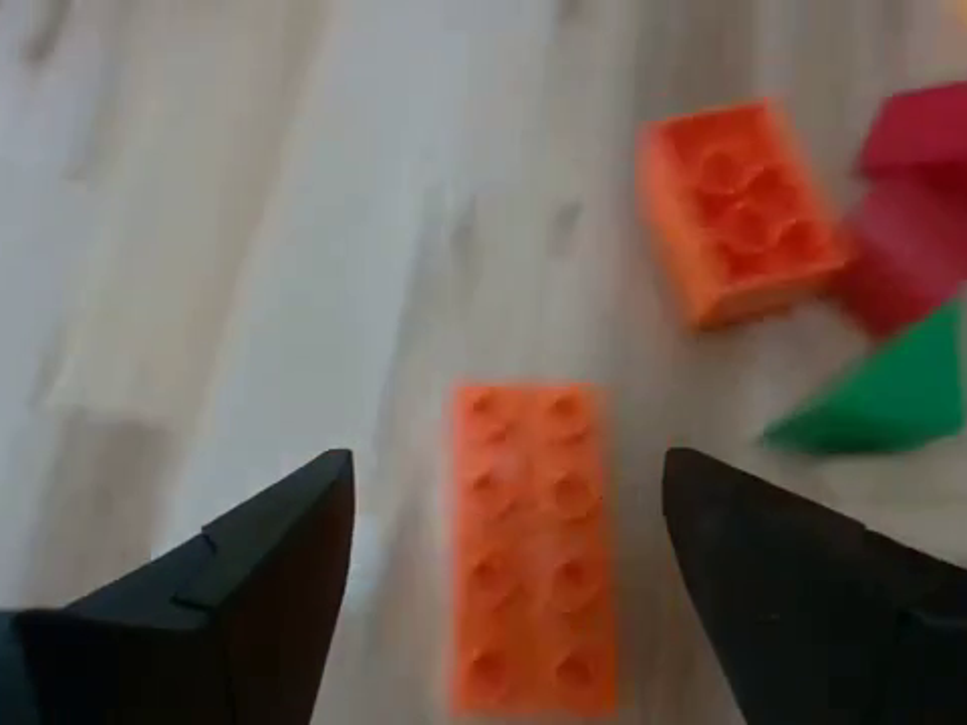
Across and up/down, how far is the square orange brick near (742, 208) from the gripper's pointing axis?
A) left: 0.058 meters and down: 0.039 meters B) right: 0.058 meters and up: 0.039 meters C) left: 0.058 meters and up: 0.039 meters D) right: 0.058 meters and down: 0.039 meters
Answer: B) right: 0.058 meters and up: 0.039 meters
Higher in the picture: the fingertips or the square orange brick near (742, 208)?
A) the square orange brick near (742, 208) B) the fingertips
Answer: A) the square orange brick near (742, 208)
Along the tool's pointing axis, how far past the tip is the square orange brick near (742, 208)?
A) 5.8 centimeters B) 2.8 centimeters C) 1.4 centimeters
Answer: A) 5.8 centimeters
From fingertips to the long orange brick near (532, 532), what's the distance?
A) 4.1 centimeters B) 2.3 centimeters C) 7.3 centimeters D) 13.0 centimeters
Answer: B) 2.3 centimeters
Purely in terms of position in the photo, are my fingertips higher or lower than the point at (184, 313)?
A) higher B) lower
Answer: B) lower
